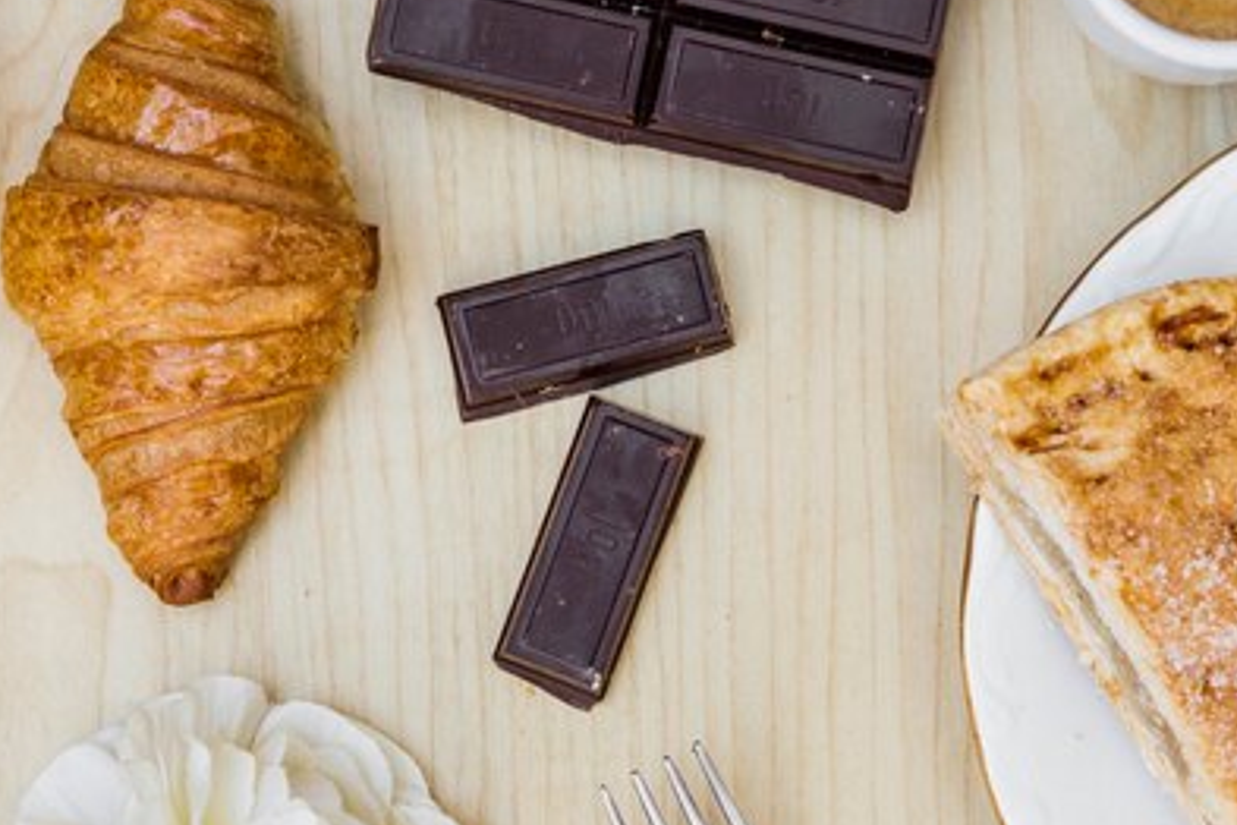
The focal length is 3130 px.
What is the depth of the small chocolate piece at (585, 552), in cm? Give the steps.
Endpoints: (646, 415), (541, 691)
True size ~ 5.6 cm
Apparent size = sqrt((646 - 541)**2 + (691 - 415)**2) = 295 px
Depth = focal length * true size / apparent size = 3130 * 5.6 / 295 = 59.4 cm
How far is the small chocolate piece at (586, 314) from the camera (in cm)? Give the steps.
Endpoints: (450, 361), (721, 288)
True size ~ 5.4 cm
Apparent size = sqrt((721 - 450)**2 + (361 - 288)**2) = 281 px
Depth = focal length * true size / apparent size = 3130 * 5.4 / 281 = 60.1 cm
